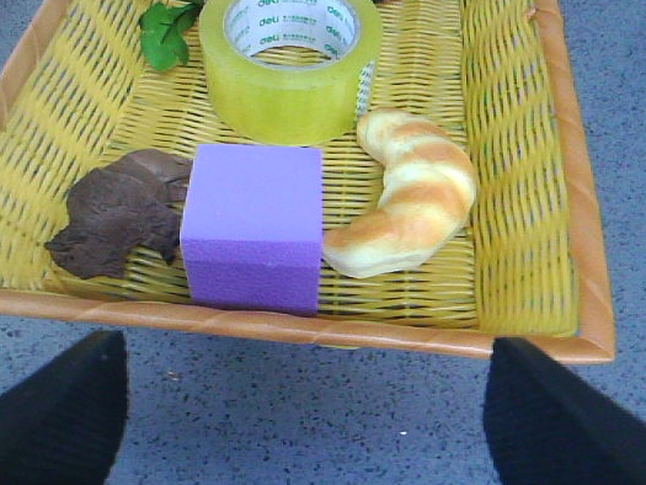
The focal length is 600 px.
1. How far does pixel (622, 16) lie from the point of view of this shot?
469 millimeters
2. In three-dimensional space, how far apart are pixel (275, 454) and pixel (230, 446)?
20 millimeters
3. What's the camera depth reading for pixel (353, 255)?
300 millimeters
4. Quick check: how far is pixel (353, 255) from pixel (129, 282)?
113 millimeters
5. 150 millimeters — is pixel (275, 454) closer than that to the camera? Answer yes or no.
No
6. What distance is there between pixel (622, 16) and pixel (175, 262)?
389 millimeters
7. From the camera, how far is pixel (402, 153)?
326 millimeters
8. Need depth of pixel (129, 282) from the camera.
304 millimeters
